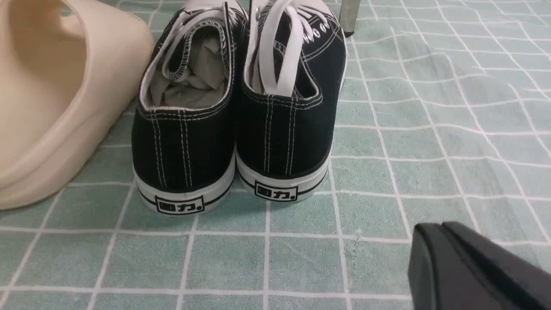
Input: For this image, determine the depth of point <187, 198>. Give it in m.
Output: 0.246 meters
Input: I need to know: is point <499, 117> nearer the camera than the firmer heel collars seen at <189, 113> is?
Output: no
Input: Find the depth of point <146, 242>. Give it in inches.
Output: 9.7 inches
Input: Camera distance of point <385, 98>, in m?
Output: 0.378 meters
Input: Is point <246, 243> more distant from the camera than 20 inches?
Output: no
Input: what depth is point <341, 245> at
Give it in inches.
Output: 10.0 inches
